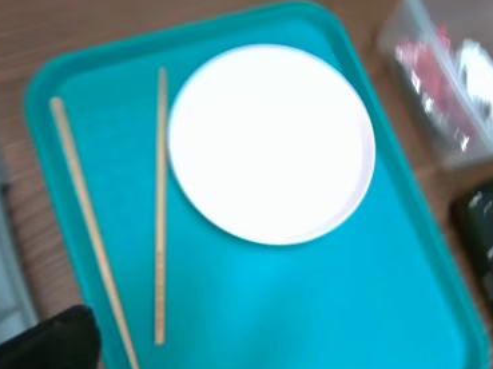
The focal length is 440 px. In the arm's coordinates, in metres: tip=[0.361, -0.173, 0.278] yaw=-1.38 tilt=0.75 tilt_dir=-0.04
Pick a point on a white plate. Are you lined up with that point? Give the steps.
White plate: pixel (273, 146)
Spot straight below the gripper: (228, 306)
Offset right in the picture ≈ 0.033 m
Offset up in the picture ≈ 0.143 m
Picture right, in the arm's axes = (cos(yaw), sin(yaw)) = (cos(-1.38), sin(-1.38)) = (0.190, -0.982)
Picture up, in the arm's axes = (-sin(yaw), cos(yaw)) = (0.982, 0.190)
Move = offset right × picture right + offset up × picture up = 0.033 × (0.190, -0.982) + 0.143 × (0.982, 0.190) = (0.147, -0.005) m
New position = tip + move = (0.361, -0.173) + (0.147, -0.005) = (0.508, -0.178) m
Length of the move = √(0.147² + (-0.005)²) = 0.147 m
Lined up (within 0.02 m)? 0.147 ≥ 0.02, so no
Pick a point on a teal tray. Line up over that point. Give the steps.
Teal tray: pixel (323, 326)
Spot straight below the gripper: (228, 306)
Offset right in the picture ≈ 0.083 m
Offset up in the picture ≈ -0.016 m
Picture right, in the arm's axes = (cos(yaw), sin(yaw)) = (cos(-1.38), sin(-1.38)) = (0.190, -0.982)
Picture up, in the arm's axes = (-sin(yaw), cos(yaw)) = (0.982, 0.190)
Move = offset right × picture right + offset up × picture up = 0.083 × (0.190, -0.982) + (-0.016) × (0.982, 0.190) = (0.000, -0.085) m
New position = tip + move = (0.361, -0.173) + (0.000, -0.085) = (0.361, -0.258) m
Length of the move = √(0.000² + (-0.085)²) = 0.085 m
Lined up before moving (within 0.02 m)? 0.085 ≥ 0.02, so no
